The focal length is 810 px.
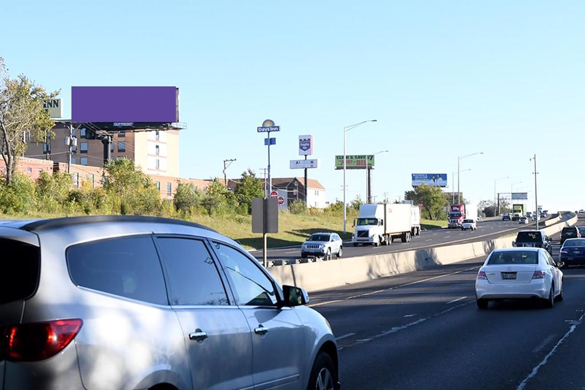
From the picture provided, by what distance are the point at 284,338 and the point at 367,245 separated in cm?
6149

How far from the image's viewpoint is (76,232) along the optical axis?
4.70m

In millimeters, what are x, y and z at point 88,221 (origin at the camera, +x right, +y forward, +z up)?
(-1236, 4930, -159)

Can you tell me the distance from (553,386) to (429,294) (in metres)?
14.7

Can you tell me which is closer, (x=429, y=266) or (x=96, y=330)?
(x=96, y=330)

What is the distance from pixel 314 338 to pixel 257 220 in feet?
63.1

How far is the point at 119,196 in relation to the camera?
221ft

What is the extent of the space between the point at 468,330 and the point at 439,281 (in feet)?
49.9

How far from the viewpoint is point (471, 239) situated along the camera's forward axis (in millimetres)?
74562

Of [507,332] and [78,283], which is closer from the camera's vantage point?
[78,283]

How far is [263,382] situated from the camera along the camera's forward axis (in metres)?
5.91

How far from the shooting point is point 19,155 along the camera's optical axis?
63.8 m

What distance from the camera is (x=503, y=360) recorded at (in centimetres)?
1180

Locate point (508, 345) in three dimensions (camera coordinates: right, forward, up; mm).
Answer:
(3542, 13344, -2461)

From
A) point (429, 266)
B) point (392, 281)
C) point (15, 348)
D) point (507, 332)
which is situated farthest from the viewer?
point (429, 266)

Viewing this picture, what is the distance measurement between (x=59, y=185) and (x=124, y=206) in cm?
607

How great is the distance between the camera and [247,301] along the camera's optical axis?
606 centimetres

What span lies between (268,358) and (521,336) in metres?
9.48

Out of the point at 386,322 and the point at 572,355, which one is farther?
the point at 386,322

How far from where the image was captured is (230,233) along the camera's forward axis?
68.4 metres

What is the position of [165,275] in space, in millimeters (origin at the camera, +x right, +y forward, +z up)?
(-816, 5230, -517)

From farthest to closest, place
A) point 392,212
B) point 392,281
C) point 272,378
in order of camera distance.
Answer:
point 392,212, point 392,281, point 272,378

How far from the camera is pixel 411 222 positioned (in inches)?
3002
